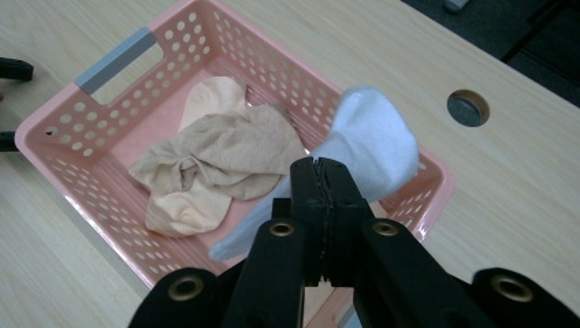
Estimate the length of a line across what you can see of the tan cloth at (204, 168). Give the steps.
Real span ≈ 16.5 cm
Edges: (150, 227), (263, 105)
Apparent span = sqrt((263 - 150)^2 + (227 - 105)^2) = 166 px
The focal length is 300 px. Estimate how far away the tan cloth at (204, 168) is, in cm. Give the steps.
Distance from the camera = focal length * real span / apparent span = 300 * 16.5 / 166 = 29.8 cm
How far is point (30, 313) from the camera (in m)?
0.269
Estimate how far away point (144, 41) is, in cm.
27.1
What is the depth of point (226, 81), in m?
0.332
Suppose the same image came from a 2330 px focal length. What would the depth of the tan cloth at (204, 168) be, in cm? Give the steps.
Distance from the camera = focal length * real span / apparent span = 2330 * 16.5 / 166 = 231.6 cm
